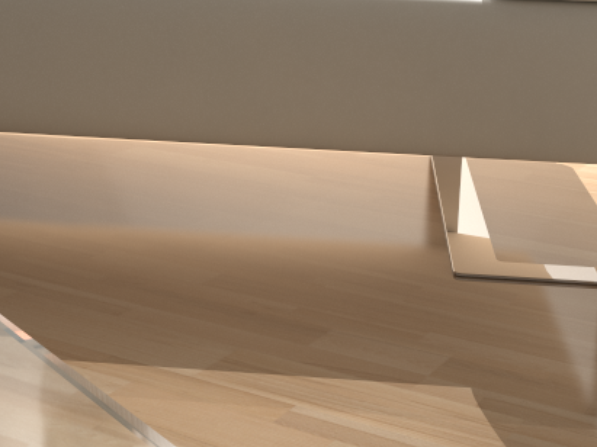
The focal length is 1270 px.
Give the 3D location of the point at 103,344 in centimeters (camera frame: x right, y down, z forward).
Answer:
(-21, 13, 139)

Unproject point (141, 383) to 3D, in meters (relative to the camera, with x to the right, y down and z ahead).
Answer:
(-0.16, 0.16, 1.29)

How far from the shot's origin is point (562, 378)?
1.36 meters

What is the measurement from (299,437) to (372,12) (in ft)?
1.65

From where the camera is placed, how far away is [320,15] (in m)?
1.44

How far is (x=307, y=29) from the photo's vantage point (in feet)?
4.73

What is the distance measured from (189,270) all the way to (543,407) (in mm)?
533

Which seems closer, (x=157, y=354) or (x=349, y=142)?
(x=157, y=354)

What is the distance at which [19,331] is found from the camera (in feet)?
2.39

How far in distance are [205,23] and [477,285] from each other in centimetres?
49

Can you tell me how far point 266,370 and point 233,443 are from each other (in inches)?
6.8

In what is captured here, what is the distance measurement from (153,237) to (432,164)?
2.21ft

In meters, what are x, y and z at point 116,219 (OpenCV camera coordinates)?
(-0.26, -0.01, 1.85)

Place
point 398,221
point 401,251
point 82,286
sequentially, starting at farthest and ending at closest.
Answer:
point 398,221
point 401,251
point 82,286

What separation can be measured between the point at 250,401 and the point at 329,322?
24 centimetres

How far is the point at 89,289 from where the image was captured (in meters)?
1.55

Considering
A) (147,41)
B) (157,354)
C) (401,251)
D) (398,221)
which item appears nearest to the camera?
(157,354)

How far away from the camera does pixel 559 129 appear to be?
57.4 inches

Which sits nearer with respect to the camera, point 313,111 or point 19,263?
point 313,111

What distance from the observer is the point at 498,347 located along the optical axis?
4.70 feet

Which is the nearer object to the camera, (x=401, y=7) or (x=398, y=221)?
(x=401, y=7)

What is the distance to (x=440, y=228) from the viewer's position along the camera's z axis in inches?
73.8

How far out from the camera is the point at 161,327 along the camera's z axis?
144 cm
